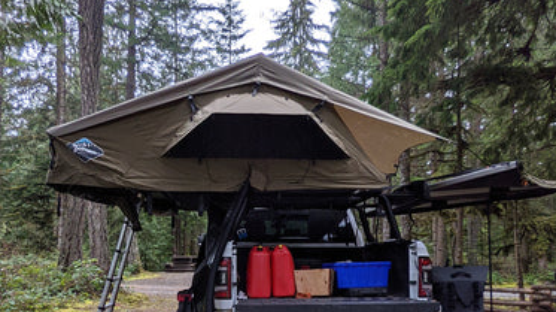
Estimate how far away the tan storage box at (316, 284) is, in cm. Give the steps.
Opposite edges: (294, 281), (333, 281)
True span ≈ 35.6 cm
Apparent span = 333 - 294 = 39 px
Focal length ≈ 410 px
Distance = focal length · true span / apparent span = 410 · 35.6 / 39 = 374.3 cm
